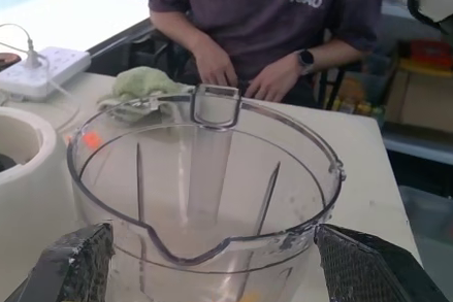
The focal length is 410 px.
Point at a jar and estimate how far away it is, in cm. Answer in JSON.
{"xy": [207, 256], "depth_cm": 14.4}
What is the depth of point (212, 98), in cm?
24.5
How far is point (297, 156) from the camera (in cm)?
22.3
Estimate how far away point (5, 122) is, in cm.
27.4
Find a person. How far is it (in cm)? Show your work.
Position in the image: (280, 9)
Endpoints: (161, 31), (378, 31)
Apparent size = 378 − 161 = 217 px
Physical size ≈ 55.2 cm
Distance = focal length × physical size ÷ apparent size = 410 × 55.2 ÷ 217 = 104.3 cm
